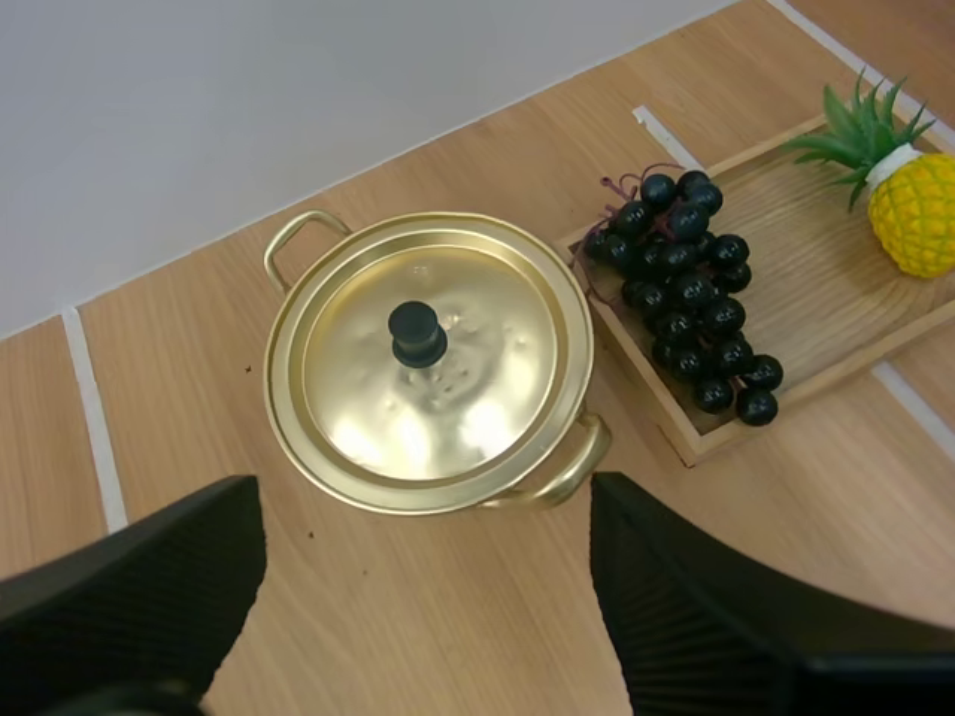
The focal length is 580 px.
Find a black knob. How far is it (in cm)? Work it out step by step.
Location: (418, 330)
Endpoints: (412, 302), (424, 368)
Size in pixels = sqrt((424 - 412)^2 + (368 - 302)^2) = 67 px
Real size: about 3.3 cm
Depth = focal length * real size / size in pixels = 580 * 3.3 / 67 = 28.6 cm
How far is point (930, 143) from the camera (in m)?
0.376
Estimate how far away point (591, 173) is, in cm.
42.6
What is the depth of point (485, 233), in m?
0.322
